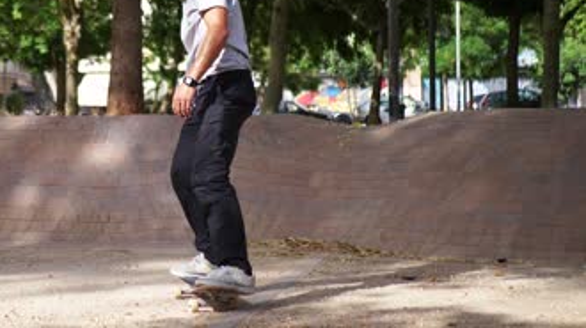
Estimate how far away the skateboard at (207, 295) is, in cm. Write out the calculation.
Edges: (177, 292), (236, 307)
Actual size ~ 26.5 cm
Apparent size = sqrt((236 - 177)**2 + (307 - 292)**2) = 61 px
Focal length ~ 1370 px
Distance from the camera = focal length * actual size / apparent size = 1370 * 26.5 / 61 = 595.2 cm
